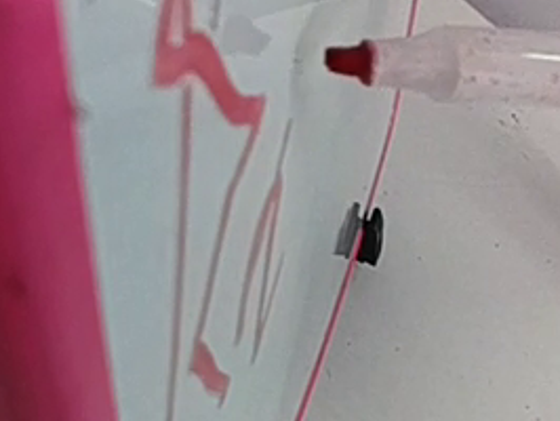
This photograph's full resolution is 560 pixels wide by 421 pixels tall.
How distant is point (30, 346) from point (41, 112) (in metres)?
0.017

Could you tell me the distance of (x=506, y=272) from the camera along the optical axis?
0.454 metres

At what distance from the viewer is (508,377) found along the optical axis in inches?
15.61

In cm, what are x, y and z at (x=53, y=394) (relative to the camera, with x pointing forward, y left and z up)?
(5.0, 1.7, -1.4)

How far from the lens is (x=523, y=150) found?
0.560 metres

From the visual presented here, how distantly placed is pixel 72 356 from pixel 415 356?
1.104 feet

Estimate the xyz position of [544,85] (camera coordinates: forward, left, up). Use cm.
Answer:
(7.5, -2.9, 1.4)

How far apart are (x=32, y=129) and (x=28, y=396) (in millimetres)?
20

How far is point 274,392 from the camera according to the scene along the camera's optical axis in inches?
12.51

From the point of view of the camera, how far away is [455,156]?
0.500 metres

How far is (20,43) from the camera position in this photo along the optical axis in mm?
40

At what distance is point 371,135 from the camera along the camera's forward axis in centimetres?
44.1

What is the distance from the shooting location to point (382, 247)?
398 mm

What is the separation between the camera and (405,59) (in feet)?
0.245

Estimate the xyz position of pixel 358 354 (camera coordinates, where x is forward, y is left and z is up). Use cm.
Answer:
(34.8, -4.0, -7.0)
